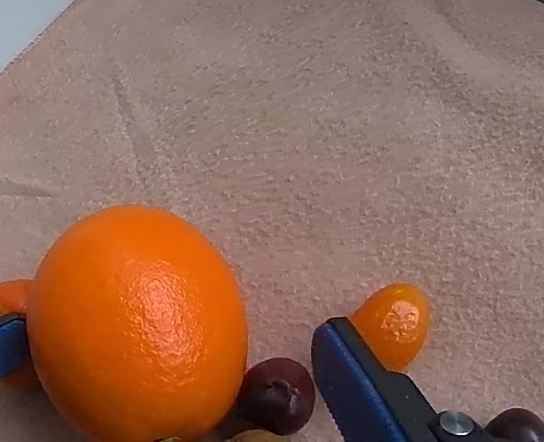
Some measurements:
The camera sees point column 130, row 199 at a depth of 19.2 cm.
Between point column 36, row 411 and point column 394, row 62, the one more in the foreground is point column 36, row 411.
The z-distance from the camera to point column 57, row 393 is 11.7 cm.
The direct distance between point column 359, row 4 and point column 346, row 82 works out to 4.5 cm.
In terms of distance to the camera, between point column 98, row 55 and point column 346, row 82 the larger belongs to point column 98, row 55.
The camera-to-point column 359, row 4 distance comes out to 20.5 cm.
